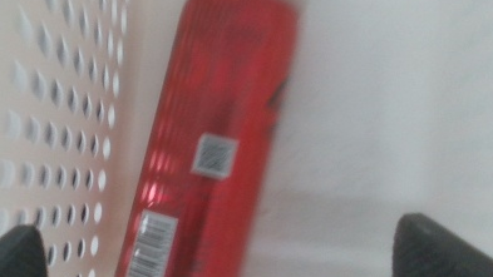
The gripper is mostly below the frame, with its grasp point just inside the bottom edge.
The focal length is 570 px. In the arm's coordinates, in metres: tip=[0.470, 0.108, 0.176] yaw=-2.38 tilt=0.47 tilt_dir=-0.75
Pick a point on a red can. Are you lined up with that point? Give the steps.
Red can: at (202, 174)
Going straight down, the gripper lands at: (221, 222)
Offset right in the picture ≈ -0.007 m
Offset up in the picture ≈ 0.019 m
Picture right, in the arm's axes = (cos(yaw), sin(yaw)) = (cos(-2.38), sin(-2.38)) = (-0.724, -0.690)
Picture up, in the arm's axes = (-sin(yaw), cos(yaw)) = (0.690, -0.724)
Move = offset right * picture right + offset up * picture up = -0.007 * (-0.724, -0.690) + 0.019 * (0.690, -0.724) = (0.018, -0.009) m
New position = tip + move = (0.470, 0.108) + (0.018, -0.009) = (0.488, 0.099) m
Distance to move = sqrt(0.018^2 + (-0.009)^2) = 0.02012 m
Lined up (within 0.02 m)? 0.02012 >= 0.02, so no
